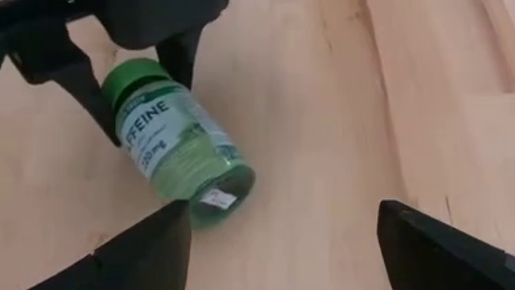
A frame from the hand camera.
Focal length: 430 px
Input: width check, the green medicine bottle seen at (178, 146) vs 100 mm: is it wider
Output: No.
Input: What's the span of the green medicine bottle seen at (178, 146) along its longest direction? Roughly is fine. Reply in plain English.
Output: End to end, the green medicine bottle seen at (178, 146) spans about 103 mm.
